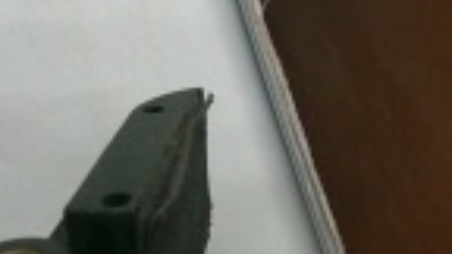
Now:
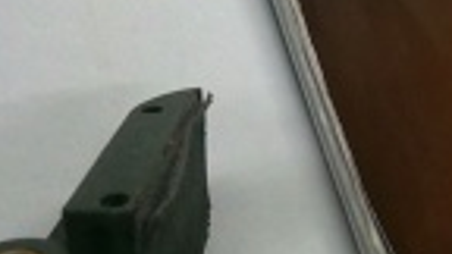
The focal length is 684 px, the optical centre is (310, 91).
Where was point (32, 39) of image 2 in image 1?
[41, 122]
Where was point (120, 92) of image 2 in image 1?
hidden
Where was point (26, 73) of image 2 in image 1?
[35, 154]
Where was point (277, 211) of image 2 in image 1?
out of view
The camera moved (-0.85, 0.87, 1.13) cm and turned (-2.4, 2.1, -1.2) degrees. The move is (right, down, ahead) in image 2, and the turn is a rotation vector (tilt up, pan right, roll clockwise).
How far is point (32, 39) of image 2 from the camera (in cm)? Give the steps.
Same point in image 1: (41, 122)
Lens distortion: small
Without the rotation = (41, 122) rotated by (2.4, -2.1, 1.2) degrees = (12, 88)
Disparity in y = 88 - 39 = 49 px
Pixels from centre = 88 - 91 = -3 px
Depth = (focal length · move down - pixels from centre · move ahead) / disparity = (684 · 0.87 - (-3) · 1.13) / 49 = (595.08 - (-3.39)) / 49 = 598.47 / 49 = 12.2 cm
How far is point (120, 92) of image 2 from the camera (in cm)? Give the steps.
Same point in image 1: hidden, so can't triangulate
Depth ≈ 12.4 cm
